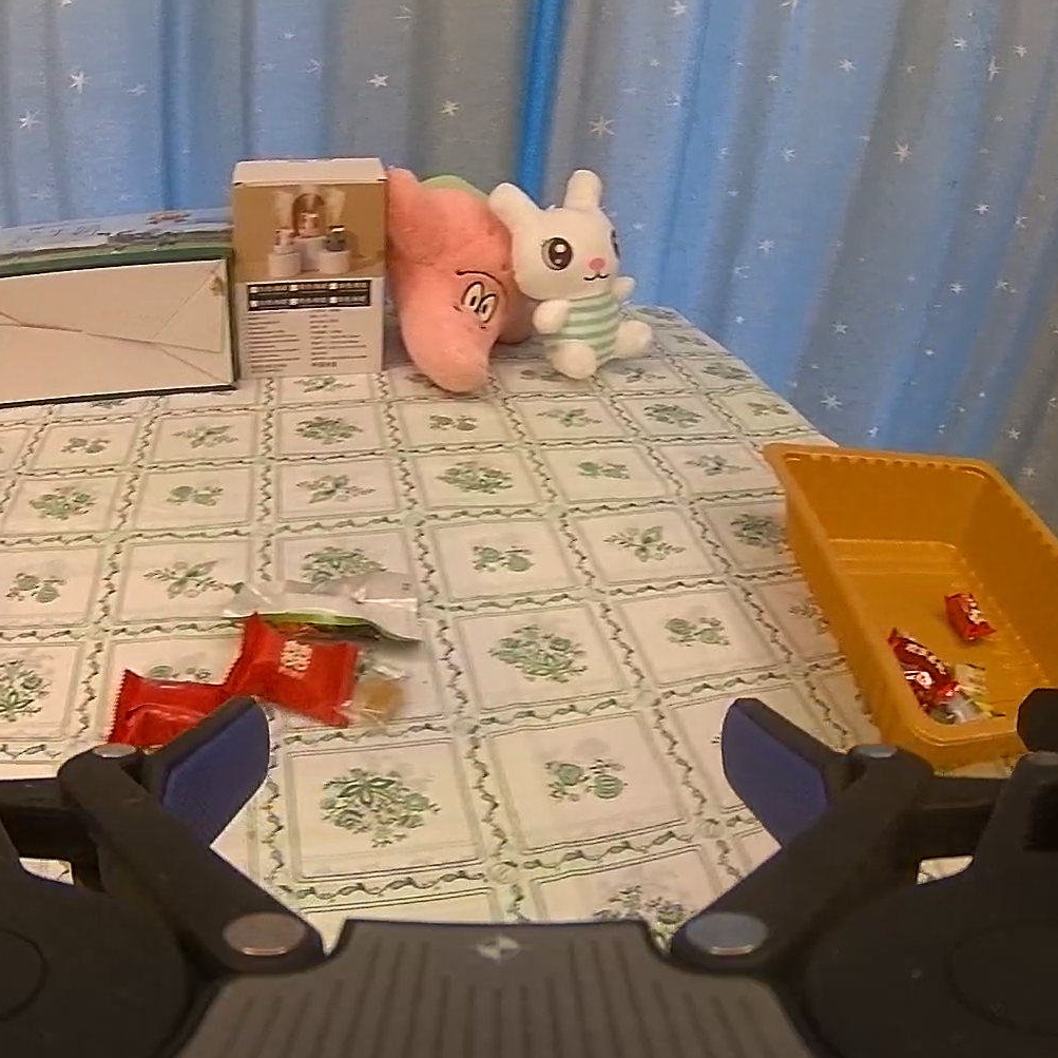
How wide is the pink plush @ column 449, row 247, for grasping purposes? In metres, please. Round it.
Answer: Close to 0.11 m.
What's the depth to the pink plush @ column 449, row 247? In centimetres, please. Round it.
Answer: Estimated at 69 cm.
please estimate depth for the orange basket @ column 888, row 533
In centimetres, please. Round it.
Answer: I'd estimate 55 cm.
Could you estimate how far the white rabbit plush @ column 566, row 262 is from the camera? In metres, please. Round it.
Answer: 0.68 m or so.
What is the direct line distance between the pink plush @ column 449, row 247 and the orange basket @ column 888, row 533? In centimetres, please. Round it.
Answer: Estimated: 45 cm.
